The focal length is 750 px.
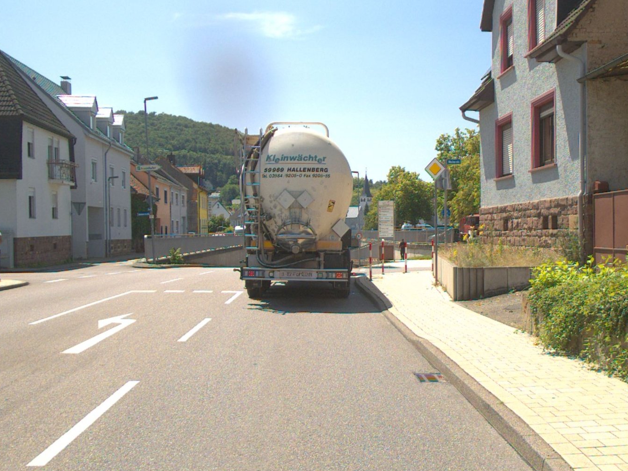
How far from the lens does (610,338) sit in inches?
292

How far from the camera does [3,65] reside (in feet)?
131

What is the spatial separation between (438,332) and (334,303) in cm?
602

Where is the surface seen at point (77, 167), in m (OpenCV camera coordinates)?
(-14.79, -4.09, 48.36)

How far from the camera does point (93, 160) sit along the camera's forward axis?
5065cm

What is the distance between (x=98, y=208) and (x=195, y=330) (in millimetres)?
41513

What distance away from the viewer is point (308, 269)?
15959 mm

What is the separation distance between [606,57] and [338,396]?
1123 cm

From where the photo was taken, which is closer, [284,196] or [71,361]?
[71,361]

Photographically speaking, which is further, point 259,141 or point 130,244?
point 130,244

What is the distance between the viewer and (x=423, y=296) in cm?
1670

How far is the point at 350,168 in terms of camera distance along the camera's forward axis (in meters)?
16.3

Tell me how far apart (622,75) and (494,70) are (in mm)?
7402

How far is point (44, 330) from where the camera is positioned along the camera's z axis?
1232cm

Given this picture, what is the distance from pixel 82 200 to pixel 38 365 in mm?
41047

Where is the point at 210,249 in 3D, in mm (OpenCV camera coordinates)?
(-8378, 1116, 62123)

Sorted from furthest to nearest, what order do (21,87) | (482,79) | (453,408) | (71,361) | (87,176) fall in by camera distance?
1. (87,176)
2. (21,87)
3. (482,79)
4. (71,361)
5. (453,408)

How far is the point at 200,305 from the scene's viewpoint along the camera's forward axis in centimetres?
1648

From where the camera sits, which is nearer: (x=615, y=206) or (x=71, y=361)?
(x=71, y=361)

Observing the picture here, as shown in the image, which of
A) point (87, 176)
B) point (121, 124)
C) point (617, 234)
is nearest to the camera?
point (617, 234)

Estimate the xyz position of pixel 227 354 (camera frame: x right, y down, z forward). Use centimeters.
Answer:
(-112, 147, 991)

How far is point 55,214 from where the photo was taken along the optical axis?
42517 millimetres

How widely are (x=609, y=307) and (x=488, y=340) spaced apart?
2.42 metres
